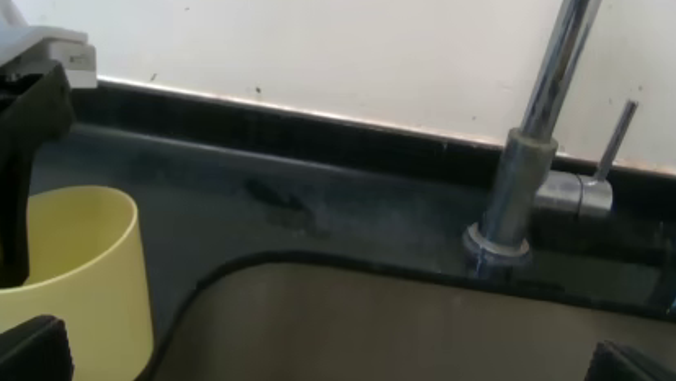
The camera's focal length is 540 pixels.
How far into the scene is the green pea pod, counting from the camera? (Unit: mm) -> This image doesn't seem to have a green pea pod in it.
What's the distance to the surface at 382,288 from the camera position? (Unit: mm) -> 388 millimeters.
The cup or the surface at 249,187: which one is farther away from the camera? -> The surface at 249,187.
